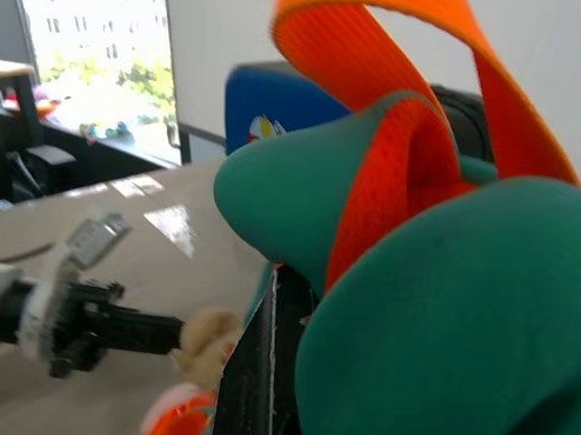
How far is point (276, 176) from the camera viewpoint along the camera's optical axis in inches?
3.01

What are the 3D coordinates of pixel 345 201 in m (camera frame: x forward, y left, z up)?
(0.067, -0.008, 0.002)

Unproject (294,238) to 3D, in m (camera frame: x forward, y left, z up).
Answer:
(0.074, -0.001, -0.003)

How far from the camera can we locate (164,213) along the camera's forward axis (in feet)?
2.129

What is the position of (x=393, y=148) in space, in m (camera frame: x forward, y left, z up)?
(0.066, -0.015, 0.010)

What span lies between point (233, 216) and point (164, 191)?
0.659m

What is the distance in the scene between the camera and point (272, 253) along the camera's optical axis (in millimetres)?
81

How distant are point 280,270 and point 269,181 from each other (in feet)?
0.049

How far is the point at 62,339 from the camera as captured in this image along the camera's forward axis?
33.6 centimetres

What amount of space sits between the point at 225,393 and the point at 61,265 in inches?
12.61

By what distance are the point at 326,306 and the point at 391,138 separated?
0.026m

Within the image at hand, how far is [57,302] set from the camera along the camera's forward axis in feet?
1.099

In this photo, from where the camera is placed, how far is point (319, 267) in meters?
0.072

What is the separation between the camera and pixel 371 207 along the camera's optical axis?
0.063 metres

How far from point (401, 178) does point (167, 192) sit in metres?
0.683

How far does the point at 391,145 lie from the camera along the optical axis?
0.066 m

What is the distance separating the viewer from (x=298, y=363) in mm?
61
